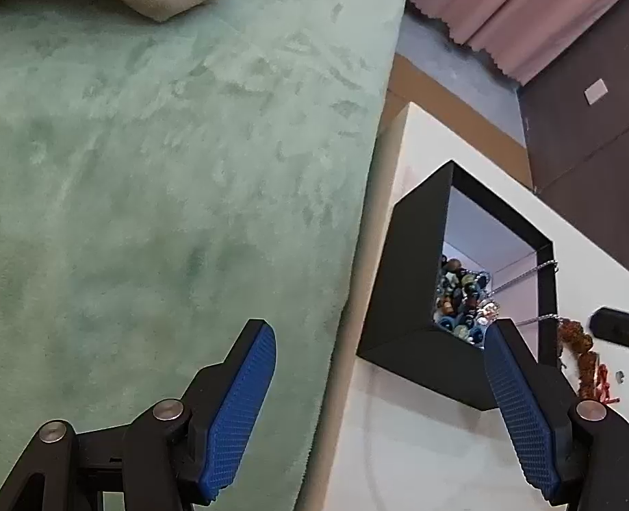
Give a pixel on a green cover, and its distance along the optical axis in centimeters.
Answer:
(100,152), 20.0 centimeters

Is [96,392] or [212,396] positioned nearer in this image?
[212,396]

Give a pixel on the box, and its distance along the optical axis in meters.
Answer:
(415, 262), 0.216 meters

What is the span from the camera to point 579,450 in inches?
2.46

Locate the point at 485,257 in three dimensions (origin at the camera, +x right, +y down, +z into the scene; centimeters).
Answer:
(12.6, 0.3, 29.4)

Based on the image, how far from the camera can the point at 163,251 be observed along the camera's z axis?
0.199 metres

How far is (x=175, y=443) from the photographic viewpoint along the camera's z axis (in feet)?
0.246

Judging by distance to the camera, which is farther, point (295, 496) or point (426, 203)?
point (426, 203)

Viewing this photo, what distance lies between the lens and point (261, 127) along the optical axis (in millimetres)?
263

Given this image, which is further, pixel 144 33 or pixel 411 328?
pixel 144 33

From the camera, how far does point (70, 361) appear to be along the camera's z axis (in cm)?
15.8

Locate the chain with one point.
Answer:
[538, 319]

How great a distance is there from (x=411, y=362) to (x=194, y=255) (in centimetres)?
12.4

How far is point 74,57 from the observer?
0.209 m

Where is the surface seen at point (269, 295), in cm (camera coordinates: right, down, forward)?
(-2.4, 2.1, 21.8)

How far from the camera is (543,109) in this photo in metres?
1.427

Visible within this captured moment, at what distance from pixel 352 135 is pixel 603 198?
105.2 cm

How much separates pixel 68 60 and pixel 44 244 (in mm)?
119

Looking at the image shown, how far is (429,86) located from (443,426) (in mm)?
1295

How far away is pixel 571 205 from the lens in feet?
3.640
